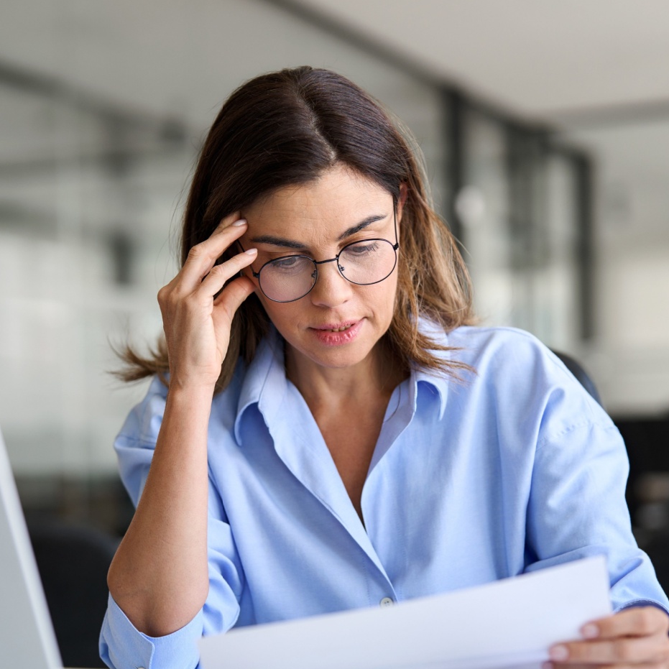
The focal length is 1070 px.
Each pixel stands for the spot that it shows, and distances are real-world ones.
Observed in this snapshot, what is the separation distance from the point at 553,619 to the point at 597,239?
686 centimetres

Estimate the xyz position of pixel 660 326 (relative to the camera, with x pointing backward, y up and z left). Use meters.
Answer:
(-7.15, 0.05, -2.16)

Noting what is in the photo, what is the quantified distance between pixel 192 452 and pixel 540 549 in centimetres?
43

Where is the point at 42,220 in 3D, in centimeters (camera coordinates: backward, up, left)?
(-359, 38, 97)

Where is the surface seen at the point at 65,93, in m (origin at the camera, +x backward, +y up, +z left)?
(-3.73, 0.83, 0.93)

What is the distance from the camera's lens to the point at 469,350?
1.42 m

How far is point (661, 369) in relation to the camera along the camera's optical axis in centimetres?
713

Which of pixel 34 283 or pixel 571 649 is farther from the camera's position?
pixel 34 283

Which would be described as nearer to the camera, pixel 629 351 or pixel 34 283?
pixel 34 283

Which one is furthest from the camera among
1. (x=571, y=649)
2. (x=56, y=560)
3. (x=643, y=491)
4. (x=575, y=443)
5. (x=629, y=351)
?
(x=629, y=351)

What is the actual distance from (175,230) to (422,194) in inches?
14.9

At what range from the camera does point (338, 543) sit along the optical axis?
4.29 ft

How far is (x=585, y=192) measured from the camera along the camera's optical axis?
7.43m

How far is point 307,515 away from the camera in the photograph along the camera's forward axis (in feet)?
4.37

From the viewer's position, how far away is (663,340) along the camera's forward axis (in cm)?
713

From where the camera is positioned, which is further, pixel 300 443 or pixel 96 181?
pixel 96 181

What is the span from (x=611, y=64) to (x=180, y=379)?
5.54 metres

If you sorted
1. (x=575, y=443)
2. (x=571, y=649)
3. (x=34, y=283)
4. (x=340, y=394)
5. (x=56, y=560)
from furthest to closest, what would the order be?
(x=34, y=283) → (x=56, y=560) → (x=340, y=394) → (x=575, y=443) → (x=571, y=649)

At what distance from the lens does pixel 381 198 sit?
1354 mm

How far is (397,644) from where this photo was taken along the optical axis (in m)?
0.84

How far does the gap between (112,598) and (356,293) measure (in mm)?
458

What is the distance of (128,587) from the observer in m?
1.17

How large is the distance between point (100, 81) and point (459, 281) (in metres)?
2.66
